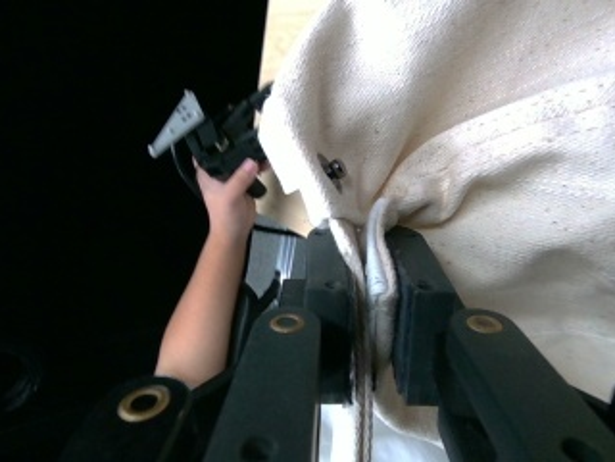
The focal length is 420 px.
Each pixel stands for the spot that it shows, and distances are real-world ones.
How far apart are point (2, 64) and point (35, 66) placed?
6.4 centimetres

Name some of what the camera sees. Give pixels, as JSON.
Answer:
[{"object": "cream cloth", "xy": [535, 174]}]

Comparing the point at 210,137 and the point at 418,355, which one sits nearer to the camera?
the point at 418,355

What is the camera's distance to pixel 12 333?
3.650ft

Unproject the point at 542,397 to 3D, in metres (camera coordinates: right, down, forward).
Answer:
(0.031, 0.022, 0.054)

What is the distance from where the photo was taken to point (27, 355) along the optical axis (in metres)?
1.13

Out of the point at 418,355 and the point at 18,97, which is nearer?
the point at 418,355

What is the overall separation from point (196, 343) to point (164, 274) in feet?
2.64

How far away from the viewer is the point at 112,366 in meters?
1.29

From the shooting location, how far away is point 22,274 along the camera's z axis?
1.11 meters

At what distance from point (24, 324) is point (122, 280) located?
25.8cm

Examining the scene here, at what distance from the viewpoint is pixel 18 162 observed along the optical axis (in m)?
1.06

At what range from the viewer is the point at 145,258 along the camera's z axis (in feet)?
4.20

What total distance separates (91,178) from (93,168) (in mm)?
27

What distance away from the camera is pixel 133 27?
1.15m

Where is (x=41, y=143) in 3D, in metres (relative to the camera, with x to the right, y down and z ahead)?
(-0.672, -0.222, 1.082)

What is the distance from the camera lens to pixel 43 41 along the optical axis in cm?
104.3
